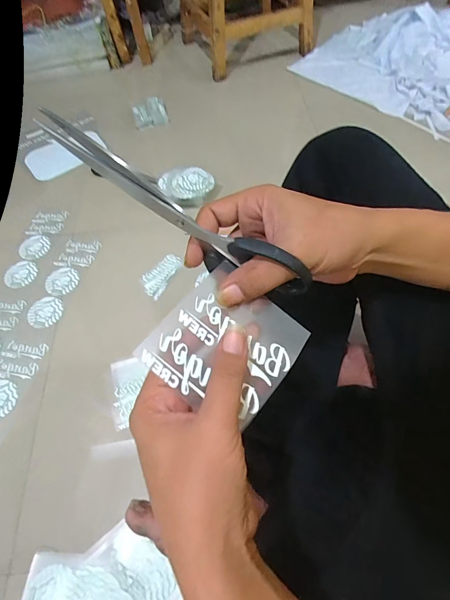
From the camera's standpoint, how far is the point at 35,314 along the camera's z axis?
2.149 ft

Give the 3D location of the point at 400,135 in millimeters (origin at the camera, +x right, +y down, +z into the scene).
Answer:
(424, -397, 833)

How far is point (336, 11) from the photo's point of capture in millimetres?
1143

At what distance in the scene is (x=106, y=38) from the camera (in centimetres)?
102.5

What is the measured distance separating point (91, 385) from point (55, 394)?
0.058 meters

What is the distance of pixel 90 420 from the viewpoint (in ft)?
1.790

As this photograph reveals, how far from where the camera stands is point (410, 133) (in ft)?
2.745

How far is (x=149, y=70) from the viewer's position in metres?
1.055

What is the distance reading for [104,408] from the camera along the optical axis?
555mm

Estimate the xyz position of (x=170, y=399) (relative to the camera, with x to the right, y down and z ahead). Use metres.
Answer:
(-0.036, 0.067, 0.231)

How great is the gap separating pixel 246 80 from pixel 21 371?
0.911 meters

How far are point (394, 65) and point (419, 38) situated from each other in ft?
0.396

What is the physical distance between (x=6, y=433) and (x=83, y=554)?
0.731 ft

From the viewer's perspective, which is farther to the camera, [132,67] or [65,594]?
[132,67]

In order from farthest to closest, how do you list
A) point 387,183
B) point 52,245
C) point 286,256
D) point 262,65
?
point 262,65 → point 52,245 → point 387,183 → point 286,256

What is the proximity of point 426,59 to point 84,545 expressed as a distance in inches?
51.88

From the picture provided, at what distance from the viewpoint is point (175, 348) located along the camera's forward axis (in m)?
0.238

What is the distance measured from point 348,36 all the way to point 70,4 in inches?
34.30

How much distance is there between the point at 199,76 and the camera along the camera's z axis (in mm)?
1082

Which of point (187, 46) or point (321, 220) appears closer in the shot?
point (321, 220)

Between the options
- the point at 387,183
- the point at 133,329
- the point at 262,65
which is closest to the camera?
the point at 387,183

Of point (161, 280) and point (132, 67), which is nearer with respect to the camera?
point (161, 280)

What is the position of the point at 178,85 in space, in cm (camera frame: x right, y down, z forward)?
(-13.2, -60.1, 96.7)
